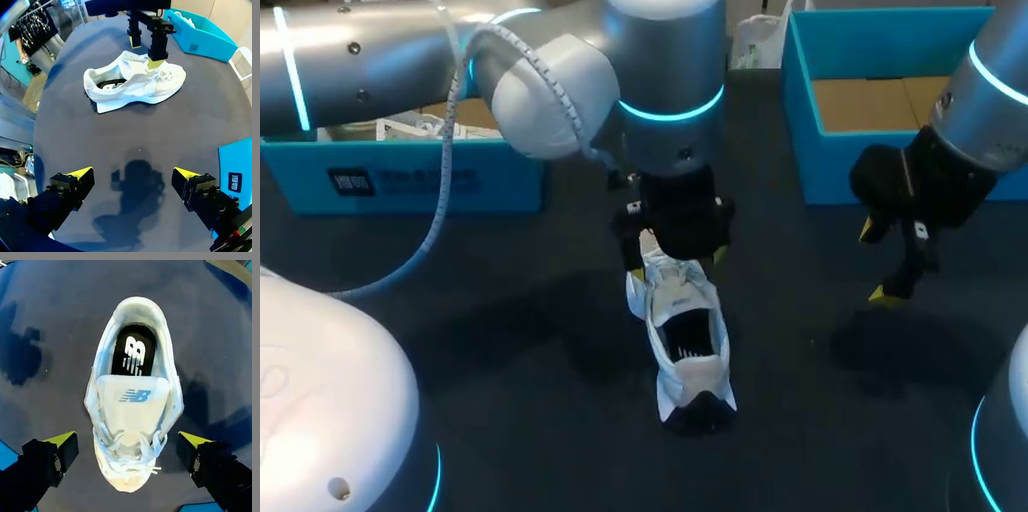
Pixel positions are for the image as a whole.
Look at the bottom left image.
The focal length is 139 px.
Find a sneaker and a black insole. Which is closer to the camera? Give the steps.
Sneaker: at (132, 418), depth ~ 13.6 cm
Black insole: at (135, 355), depth ~ 19.3 cm
Compare the depths: 13.6 < 19.3
Closer: sneaker
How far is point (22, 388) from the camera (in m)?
0.25
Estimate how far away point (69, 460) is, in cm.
8.2
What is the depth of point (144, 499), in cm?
23.0
